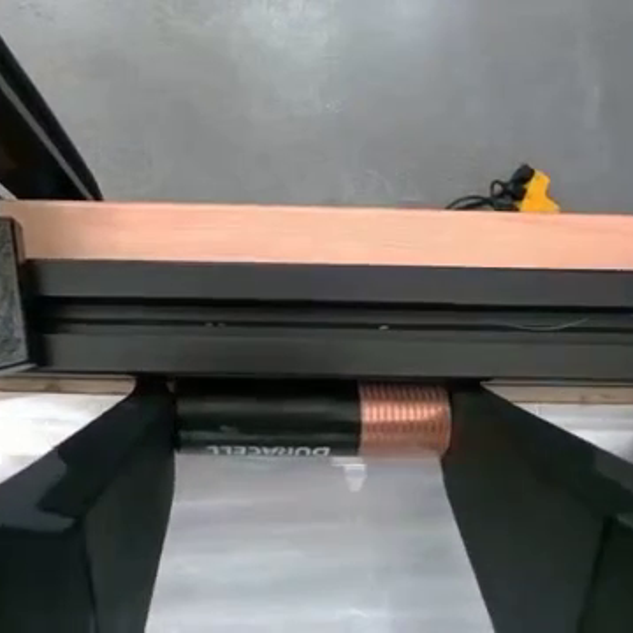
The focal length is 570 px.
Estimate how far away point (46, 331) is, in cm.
9.0
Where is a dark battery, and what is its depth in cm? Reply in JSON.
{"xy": [264, 419], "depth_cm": 9.3}
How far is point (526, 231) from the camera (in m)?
0.096
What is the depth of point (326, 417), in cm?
9.3
